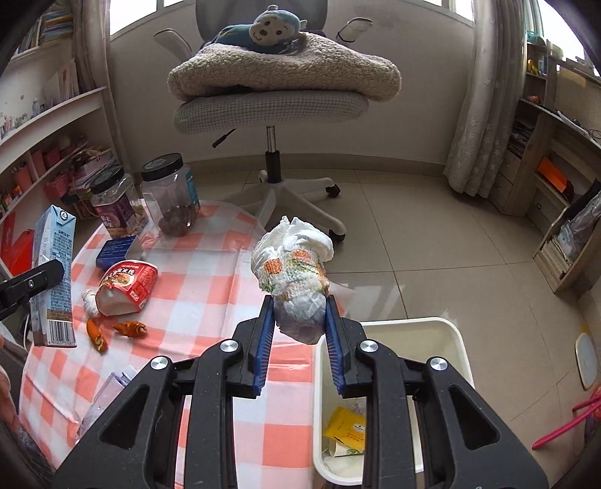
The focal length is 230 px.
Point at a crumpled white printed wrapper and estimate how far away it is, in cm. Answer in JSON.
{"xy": [295, 278], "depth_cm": 11.1}
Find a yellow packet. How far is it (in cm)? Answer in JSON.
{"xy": [347, 429], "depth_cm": 34.6}
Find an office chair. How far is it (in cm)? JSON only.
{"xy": [270, 109], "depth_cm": 40.6}
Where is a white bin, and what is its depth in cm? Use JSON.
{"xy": [447, 331], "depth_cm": 29.1}
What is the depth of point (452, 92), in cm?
88.5
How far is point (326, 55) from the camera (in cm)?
37.0
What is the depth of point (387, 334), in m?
0.311
